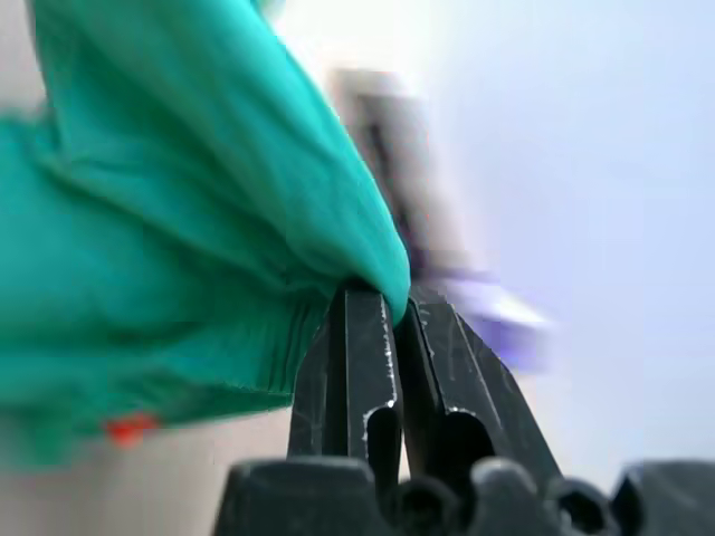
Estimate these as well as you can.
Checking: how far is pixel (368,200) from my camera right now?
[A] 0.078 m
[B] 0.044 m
[A] 0.078 m
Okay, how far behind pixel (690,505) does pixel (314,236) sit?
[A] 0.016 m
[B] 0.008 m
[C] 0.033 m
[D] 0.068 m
[C] 0.033 m
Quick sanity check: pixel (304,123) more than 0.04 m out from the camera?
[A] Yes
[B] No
[A] Yes
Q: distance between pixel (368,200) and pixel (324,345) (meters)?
0.027 m.
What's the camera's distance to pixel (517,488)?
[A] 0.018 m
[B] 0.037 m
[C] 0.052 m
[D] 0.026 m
[C] 0.052 m
